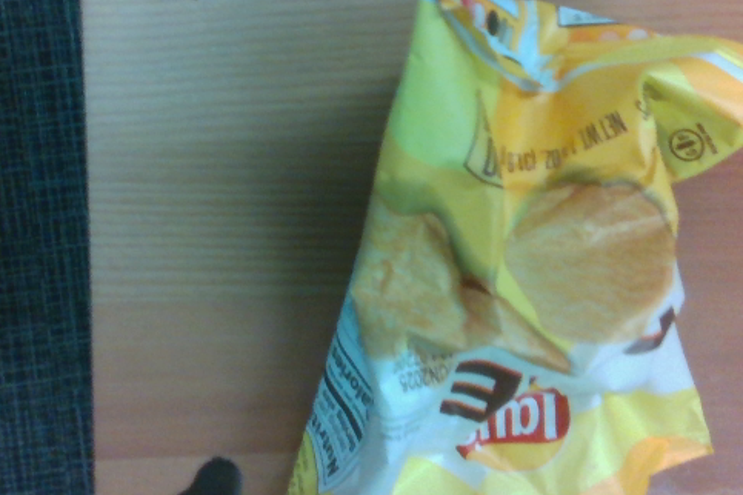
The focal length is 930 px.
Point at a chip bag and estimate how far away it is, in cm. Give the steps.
Location: (506, 375)
Edges: (360, 249), (678, 315)
Span in pixels = √((678 - 360)² + (315 - 249)²) = 325 px
True span ≈ 6.7 cm
Distance from the camera = focal length × true span / span in pixels = 930 × 6.7 / 325 = 19.2 cm
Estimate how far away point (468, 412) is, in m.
0.203
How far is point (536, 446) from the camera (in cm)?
22.3
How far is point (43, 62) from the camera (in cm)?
66.0
